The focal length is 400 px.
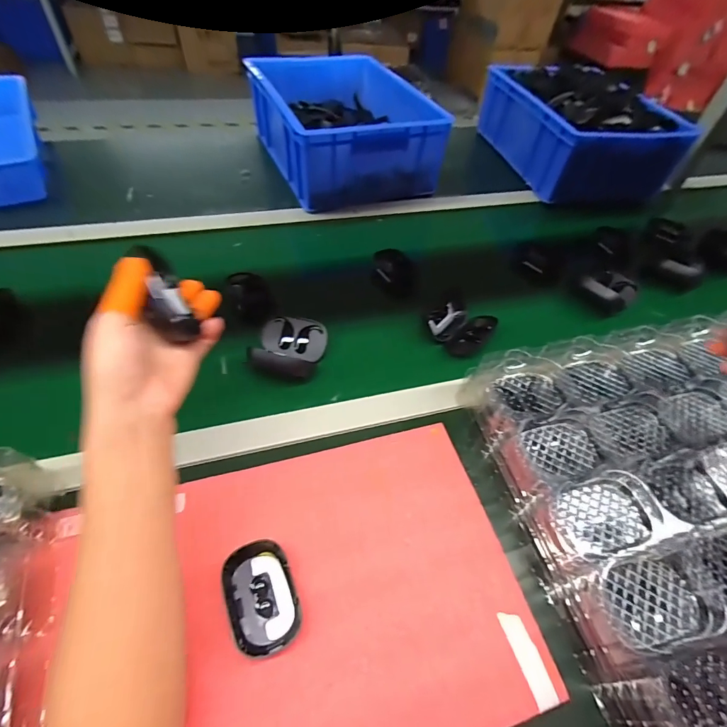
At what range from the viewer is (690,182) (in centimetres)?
95.7

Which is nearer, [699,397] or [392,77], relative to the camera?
[699,397]

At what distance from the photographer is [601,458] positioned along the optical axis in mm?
428

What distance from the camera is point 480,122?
41.11 inches

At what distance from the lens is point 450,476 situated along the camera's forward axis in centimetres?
44.6

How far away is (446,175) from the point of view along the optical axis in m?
1.08

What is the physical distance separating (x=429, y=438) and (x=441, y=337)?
16.9 centimetres

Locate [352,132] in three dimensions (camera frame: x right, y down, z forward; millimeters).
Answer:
(-19, -391, 679)

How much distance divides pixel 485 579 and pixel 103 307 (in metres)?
0.40

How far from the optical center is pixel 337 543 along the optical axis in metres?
0.39

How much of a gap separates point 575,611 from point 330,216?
687 mm

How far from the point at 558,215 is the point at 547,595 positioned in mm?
789

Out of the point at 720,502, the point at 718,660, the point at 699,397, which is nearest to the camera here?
the point at 718,660

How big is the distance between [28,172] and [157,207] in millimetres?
197

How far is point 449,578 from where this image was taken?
0.38m

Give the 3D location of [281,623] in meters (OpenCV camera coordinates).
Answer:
(-0.071, 0.226, 0.350)

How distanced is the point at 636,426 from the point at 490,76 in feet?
3.01

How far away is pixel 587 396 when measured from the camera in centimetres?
48.4

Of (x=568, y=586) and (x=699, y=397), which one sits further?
(x=699, y=397)

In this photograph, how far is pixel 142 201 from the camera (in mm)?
737

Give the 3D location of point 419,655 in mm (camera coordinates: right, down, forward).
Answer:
(48, 249, 343)

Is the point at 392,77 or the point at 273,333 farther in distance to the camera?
the point at 392,77

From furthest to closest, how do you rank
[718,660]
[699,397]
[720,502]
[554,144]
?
[554,144] > [699,397] > [720,502] > [718,660]
